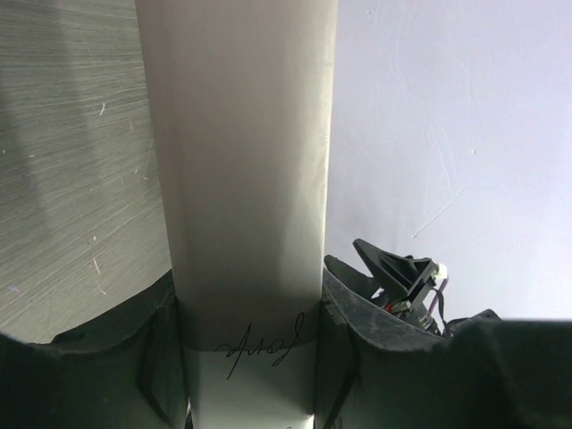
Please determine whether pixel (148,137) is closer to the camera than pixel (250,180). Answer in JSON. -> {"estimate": false}
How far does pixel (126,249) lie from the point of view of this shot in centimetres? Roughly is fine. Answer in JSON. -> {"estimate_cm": 37}
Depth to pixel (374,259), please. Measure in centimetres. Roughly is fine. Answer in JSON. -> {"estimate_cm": 45}
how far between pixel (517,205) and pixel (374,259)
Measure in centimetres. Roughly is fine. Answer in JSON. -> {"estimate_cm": 34}
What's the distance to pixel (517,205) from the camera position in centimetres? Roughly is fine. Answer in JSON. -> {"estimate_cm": 64}
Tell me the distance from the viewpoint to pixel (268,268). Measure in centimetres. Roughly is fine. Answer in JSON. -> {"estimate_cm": 9}
